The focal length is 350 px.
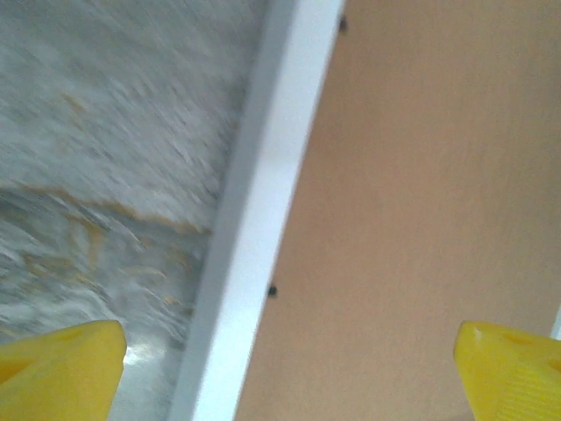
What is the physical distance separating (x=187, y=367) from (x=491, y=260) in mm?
217

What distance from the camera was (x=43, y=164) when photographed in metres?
0.112

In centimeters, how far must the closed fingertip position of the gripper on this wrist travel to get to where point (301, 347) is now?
7.8

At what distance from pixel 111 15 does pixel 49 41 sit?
2.1 centimetres

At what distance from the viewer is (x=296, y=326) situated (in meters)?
0.162

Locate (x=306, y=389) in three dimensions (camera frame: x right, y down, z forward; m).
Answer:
(0.011, 0.090, 0.173)

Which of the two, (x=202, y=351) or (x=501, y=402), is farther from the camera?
(x=202, y=351)

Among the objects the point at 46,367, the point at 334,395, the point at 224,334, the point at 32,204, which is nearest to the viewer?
the point at 46,367

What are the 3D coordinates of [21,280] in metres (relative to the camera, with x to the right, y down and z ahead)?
(-0.089, 0.023, 0.115)

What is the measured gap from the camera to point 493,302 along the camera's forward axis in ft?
0.846

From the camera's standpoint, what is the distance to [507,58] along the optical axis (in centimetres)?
20.8

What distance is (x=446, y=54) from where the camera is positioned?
17.9 cm

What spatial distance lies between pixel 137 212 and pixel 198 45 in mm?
67

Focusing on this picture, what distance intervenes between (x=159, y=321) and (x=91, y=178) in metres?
0.064

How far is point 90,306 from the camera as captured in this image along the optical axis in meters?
0.128

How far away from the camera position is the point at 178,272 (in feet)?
0.467

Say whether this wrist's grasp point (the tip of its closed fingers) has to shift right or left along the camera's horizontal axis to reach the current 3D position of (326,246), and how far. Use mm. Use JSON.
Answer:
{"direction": "right", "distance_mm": 19}

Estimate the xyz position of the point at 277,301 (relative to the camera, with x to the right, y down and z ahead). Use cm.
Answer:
(-0.3, 4.0, 15.4)

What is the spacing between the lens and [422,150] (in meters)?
0.186

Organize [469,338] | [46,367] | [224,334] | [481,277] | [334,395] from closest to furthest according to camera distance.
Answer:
[46,367] → [469,338] → [224,334] → [334,395] → [481,277]

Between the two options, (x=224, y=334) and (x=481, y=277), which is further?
(x=481, y=277)

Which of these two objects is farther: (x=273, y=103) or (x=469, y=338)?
(x=273, y=103)

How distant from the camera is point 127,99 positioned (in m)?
0.121

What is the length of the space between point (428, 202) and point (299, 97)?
0.112 metres

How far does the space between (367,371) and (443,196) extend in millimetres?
112

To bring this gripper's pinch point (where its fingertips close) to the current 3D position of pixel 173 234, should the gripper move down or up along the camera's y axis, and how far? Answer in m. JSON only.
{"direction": "up", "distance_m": 0.026}

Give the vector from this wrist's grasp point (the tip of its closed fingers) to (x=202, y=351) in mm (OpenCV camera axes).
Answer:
(-34, 21, 44)
